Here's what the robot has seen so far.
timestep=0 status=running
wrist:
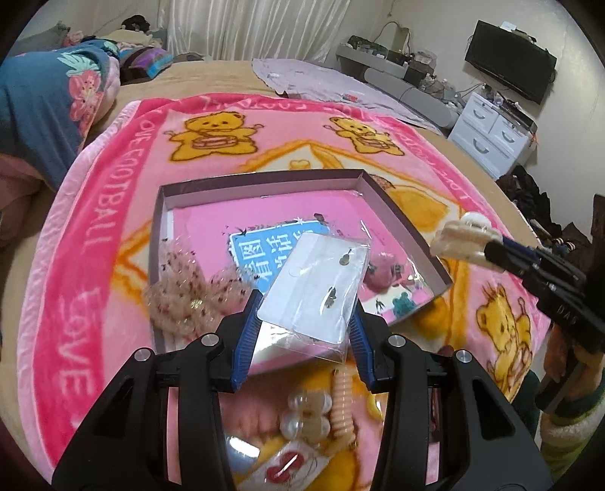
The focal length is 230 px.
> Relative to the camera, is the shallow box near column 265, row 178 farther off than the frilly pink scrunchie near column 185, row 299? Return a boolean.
True
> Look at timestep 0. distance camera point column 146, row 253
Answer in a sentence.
In camera coordinates, point column 146, row 253 has a depth of 0.222 metres.
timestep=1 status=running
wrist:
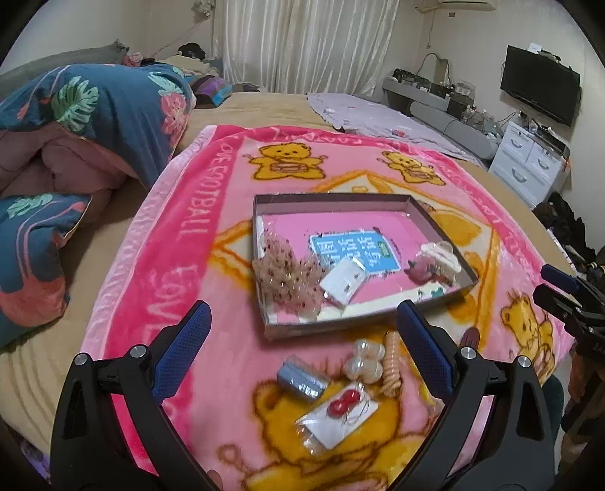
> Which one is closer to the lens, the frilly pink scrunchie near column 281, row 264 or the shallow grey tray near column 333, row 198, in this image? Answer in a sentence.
Between the frilly pink scrunchie near column 281, row 264 and the shallow grey tray near column 333, row 198, the one more in the foreground is the frilly pink scrunchie.
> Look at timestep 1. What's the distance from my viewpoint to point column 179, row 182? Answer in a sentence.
Looking through the camera, point column 179, row 182 is about 0.427 metres away.
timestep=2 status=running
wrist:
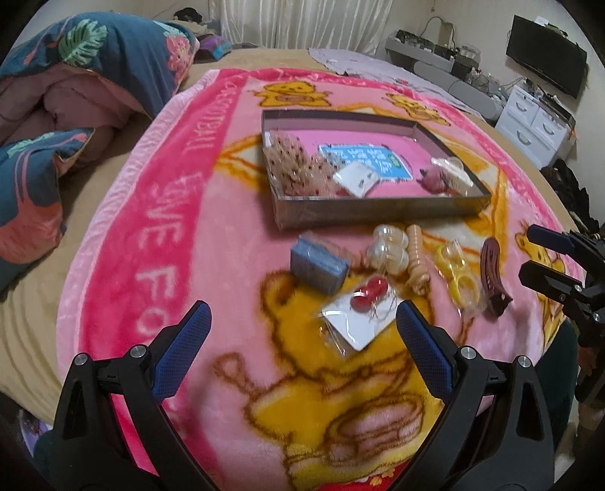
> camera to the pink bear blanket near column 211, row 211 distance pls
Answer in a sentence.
The depth at the pink bear blanket near column 211, row 211 is 0.231 metres.
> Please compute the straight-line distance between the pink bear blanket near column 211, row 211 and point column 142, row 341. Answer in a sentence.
Going straight from the pink bear blanket near column 211, row 211 to point column 142, row 341 covers 0.146 metres.
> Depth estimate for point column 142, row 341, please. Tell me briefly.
Point column 142, row 341 is at a depth of 0.143 metres.
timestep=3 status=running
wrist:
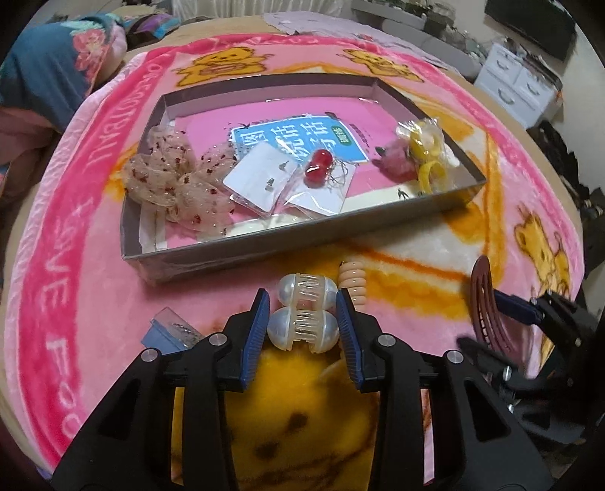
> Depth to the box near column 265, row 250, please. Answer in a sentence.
The range from the camera to the box near column 265, row 250 is 0.136 metres.
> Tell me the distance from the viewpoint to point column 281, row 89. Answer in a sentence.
In camera coordinates, point column 281, row 89 has a depth of 0.256 metres.
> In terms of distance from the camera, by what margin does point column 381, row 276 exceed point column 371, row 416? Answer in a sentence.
The depth of point column 381, row 276 minus the depth of point column 371, row 416 comes out to 0.051 metres.
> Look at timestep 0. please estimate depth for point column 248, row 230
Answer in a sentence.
Point column 248, row 230 appears at a camera distance of 0.272 metres.
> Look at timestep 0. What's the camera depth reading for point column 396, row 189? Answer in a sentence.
The distance from the camera to point column 396, row 189 is 0.415 metres.
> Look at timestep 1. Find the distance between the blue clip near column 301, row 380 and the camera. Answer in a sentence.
The camera's distance to the blue clip near column 301, row 380 comes out to 0.172 metres.
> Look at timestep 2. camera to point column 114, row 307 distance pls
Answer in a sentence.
Point column 114, row 307 has a depth from the camera of 0.151 metres.
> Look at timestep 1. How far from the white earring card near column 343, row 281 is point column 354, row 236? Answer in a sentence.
distance from point column 354, row 236 to the white earring card near column 343, row 281 is roughly 0.105 metres
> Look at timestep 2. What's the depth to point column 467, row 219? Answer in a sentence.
Point column 467, row 219 has a depth from the camera of 0.265 metres.
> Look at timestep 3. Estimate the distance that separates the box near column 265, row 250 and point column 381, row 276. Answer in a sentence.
The actual distance between the box near column 265, row 250 and point column 381, row 276 is close to 0.081 metres.
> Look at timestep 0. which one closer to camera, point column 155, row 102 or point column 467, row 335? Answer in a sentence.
Of point column 467, row 335 and point column 155, row 102, the one nearer the lens is point column 467, row 335.
